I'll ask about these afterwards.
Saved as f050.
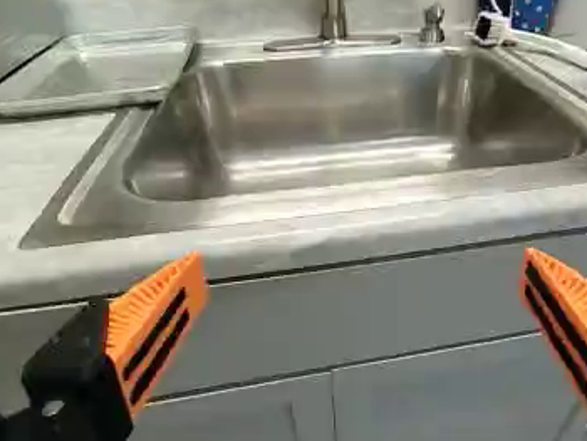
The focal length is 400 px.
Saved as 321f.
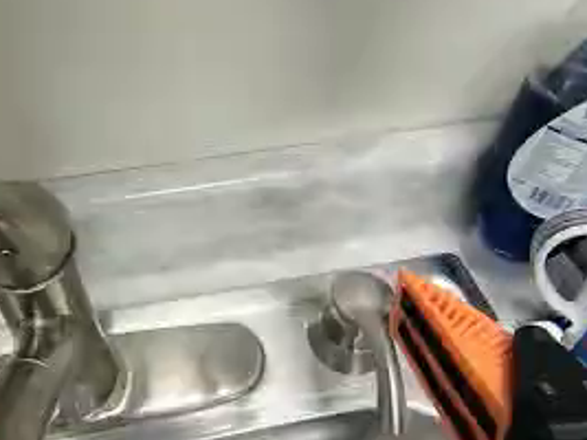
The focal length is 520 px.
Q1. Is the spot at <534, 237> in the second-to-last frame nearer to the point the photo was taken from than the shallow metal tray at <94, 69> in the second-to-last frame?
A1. yep

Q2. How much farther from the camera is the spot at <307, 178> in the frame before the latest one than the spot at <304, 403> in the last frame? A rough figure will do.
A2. 0.37 m

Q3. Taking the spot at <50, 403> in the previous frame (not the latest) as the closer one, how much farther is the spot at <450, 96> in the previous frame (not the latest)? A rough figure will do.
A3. 0.60 m

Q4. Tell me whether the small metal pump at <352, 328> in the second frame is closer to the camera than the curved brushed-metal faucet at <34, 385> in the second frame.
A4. nope

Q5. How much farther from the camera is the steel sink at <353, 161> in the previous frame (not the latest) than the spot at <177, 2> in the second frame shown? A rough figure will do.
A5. 0.49 m

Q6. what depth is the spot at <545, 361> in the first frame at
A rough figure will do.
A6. 0.52 m

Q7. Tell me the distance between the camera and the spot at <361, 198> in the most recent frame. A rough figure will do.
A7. 0.43 m

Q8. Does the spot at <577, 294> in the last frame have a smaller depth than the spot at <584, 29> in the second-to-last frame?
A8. yep

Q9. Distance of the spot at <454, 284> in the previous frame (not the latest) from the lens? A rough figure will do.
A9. 0.39 m

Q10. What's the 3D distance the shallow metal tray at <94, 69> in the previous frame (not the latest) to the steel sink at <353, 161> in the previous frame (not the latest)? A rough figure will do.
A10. 0.48 m

